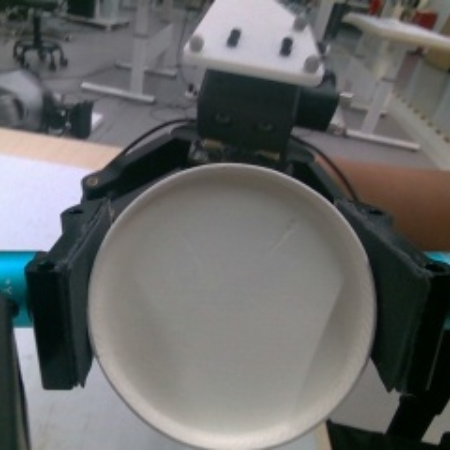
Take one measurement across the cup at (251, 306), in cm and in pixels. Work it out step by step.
Actual size: about 5.8 cm
Edges: (89, 306), (375, 306)
Size in pixels = 375 - 89 = 286 px
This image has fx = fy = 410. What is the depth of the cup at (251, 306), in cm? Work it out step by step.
Distance = focal length * actual size / size in pixels = 410 * 5.8 / 286 = 8.3 cm
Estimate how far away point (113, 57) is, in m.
3.471
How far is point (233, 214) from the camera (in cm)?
8.6
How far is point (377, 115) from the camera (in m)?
2.807
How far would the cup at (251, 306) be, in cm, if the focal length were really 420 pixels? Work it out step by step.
Distance = focal length * actual size / size in pixels = 420 * 5.8 / 286 = 8.5 cm
